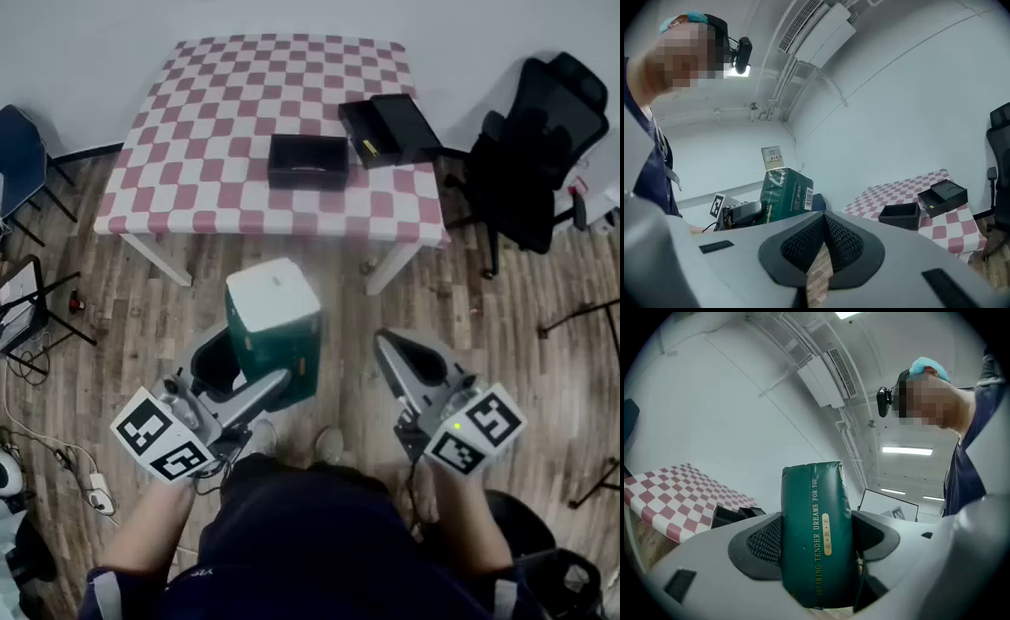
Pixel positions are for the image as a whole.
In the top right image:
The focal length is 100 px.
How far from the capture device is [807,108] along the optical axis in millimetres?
2307

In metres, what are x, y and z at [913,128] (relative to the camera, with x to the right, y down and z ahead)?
(1.062, -0.300, 0.858)

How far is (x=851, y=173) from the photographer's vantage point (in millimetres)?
1610

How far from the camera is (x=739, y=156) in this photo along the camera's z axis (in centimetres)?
206.8

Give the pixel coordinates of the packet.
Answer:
[785, 192]

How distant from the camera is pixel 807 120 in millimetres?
2361

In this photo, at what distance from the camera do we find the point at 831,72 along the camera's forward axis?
5.389 feet

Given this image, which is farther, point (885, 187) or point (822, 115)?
point (822, 115)

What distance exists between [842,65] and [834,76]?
24.0cm

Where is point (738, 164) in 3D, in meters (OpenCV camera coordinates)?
(-1.738, 0.205, 2.008)

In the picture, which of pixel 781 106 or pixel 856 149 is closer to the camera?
pixel 856 149

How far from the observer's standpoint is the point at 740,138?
2.221m

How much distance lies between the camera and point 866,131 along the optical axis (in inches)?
52.18

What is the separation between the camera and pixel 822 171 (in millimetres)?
2173

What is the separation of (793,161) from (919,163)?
259.0 cm

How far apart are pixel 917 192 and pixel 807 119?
235.0cm

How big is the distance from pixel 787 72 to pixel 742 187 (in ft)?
8.181
